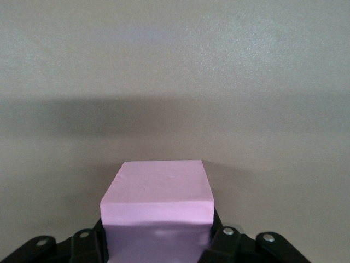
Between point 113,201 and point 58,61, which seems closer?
point 113,201

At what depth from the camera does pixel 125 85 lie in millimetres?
153

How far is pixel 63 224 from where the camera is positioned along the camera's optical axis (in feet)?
0.597

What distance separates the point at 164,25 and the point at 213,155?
101mm

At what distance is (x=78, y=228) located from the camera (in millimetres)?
183

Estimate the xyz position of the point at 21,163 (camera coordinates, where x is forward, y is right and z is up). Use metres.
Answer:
(0.169, -0.125, -0.025)

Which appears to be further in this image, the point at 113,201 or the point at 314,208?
the point at 314,208

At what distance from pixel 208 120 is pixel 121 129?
0.217 feet

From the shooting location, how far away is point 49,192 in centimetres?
17.5

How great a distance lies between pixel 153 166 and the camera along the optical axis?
6.18 inches

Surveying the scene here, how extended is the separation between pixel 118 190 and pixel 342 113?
168 millimetres

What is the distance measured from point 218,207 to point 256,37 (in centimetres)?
13.4

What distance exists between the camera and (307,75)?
15.0 centimetres

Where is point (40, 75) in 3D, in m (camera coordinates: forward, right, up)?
(0.152, -0.099, 0.041)

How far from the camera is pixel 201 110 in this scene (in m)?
0.157

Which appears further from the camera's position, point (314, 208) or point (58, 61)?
point (314, 208)

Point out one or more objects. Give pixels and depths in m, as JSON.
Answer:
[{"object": "pink block", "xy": [157, 200], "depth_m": 0.115}]

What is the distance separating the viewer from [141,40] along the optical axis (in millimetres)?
146
